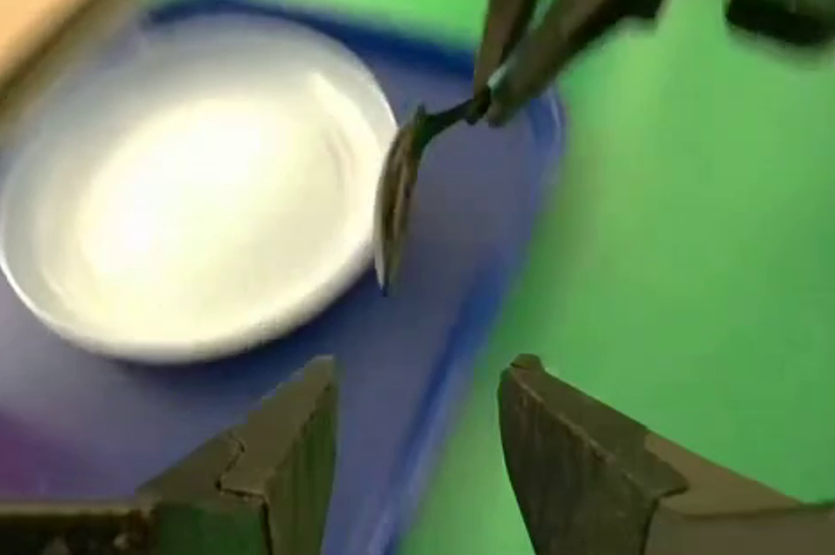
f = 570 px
Input: How far into the scene is the tray at x=87, y=419, counting from the camera? [inches] Answer in a sentence.
Output: It's about 12.7 inches away.
Input: If you measured straight from the plate at x=186, y=179 to the tray at x=87, y=419 with a ruler, what would you get? [inches] Answer in a sentence.
Output: I get 6.5 inches.
Input: What is the distance between the camera and the plate at x=186, y=179? [inches] Answer in a sentence.
Output: It's roughly 15.2 inches from the lens.
Input: Verify: width of the plate at x=186, y=179 > 20 inches? Reply YES or NO.
Output: NO.
